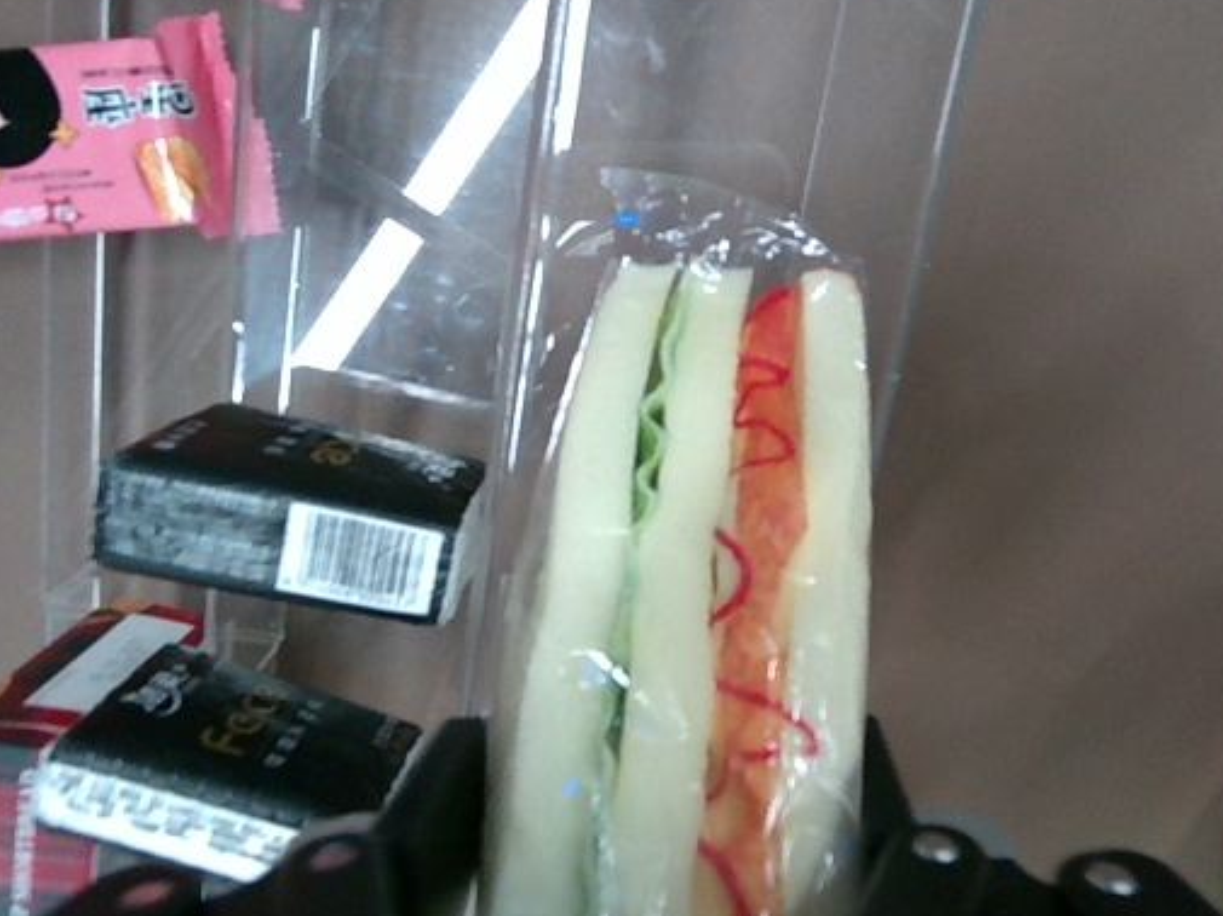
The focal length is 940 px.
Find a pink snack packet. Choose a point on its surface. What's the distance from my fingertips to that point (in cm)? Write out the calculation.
Where the fingertips would meet: at (668, 751), depth ≈ 15.5 cm
Pink snack packet: at (83, 136), depth ≈ 24.5 cm
Ahead = object depth - fingertip depth = 24.5 - 15.5 = 9.0 cm
Right of the fingertips ≈ -16.1 cm
Down from the fingertips ≈ -13.1 cm
Distance = √(ahead² + right² + down²) = √(9.0² + (-16.1)² + (-13.1)²) = 22.6 cm
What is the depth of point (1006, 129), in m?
0.321
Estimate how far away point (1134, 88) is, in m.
0.319
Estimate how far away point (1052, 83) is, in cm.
31.8
